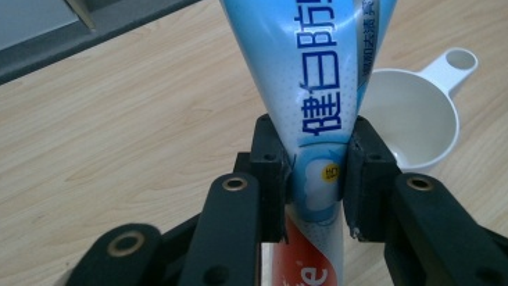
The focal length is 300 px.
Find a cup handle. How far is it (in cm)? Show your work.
Position in the image: (447, 72)
Edge pixels: (439, 58), (466, 80)
Span in pixels = sqrt((466 - 439)^2 + (80 - 58)^2) = 35 px
Actual span ≈ 2.3 cm
Distance = focal length * actual span / span in pixels = 300 * 2.3 / 35 = 19.7 cm
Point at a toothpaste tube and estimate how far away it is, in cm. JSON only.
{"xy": [308, 2], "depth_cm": 7.7}
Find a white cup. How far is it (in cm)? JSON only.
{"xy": [408, 108], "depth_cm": 22.8}
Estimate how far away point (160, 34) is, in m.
0.407
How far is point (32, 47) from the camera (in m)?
1.306
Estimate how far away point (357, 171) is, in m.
0.080
